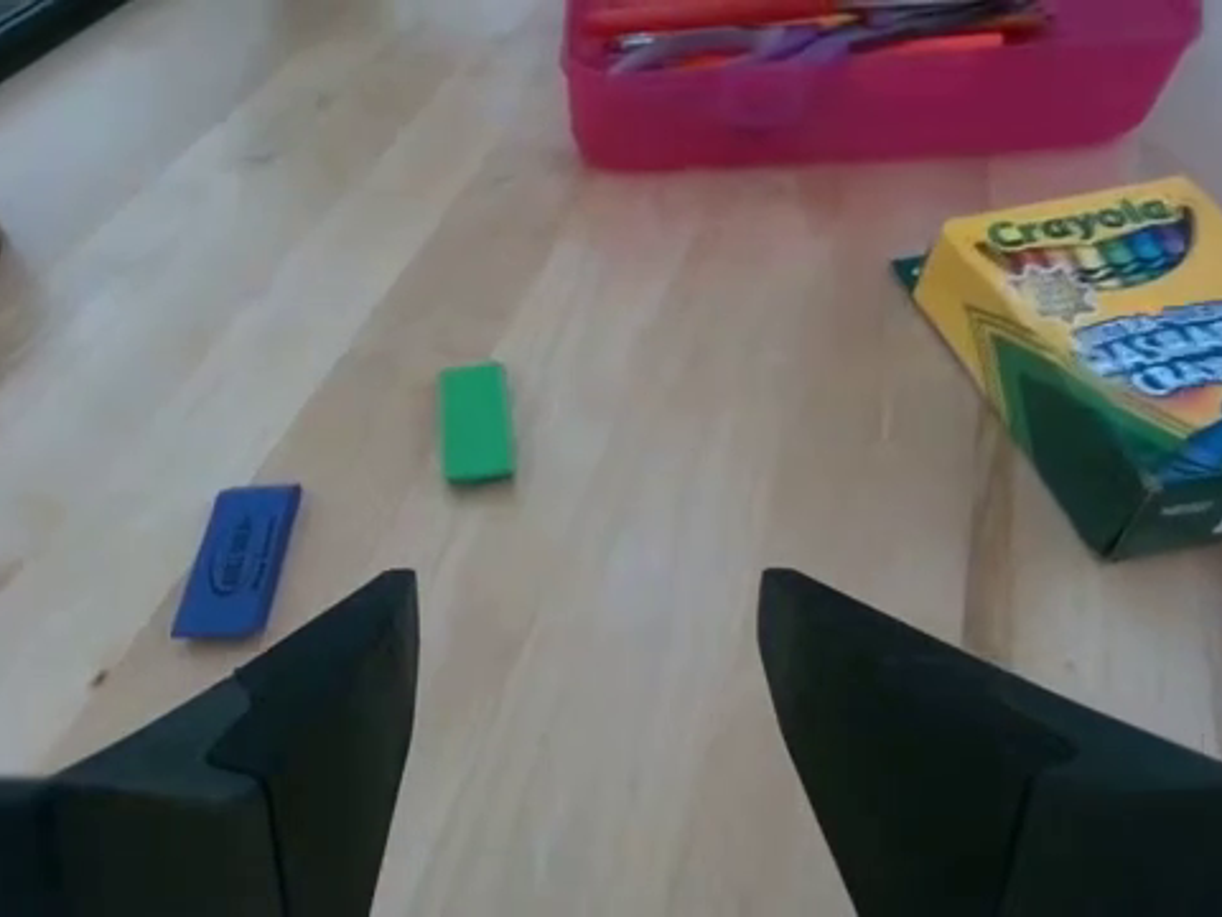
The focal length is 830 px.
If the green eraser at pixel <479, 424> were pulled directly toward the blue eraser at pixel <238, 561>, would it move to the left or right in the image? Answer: left
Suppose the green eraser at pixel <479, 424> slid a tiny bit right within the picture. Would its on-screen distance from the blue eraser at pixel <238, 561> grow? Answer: yes
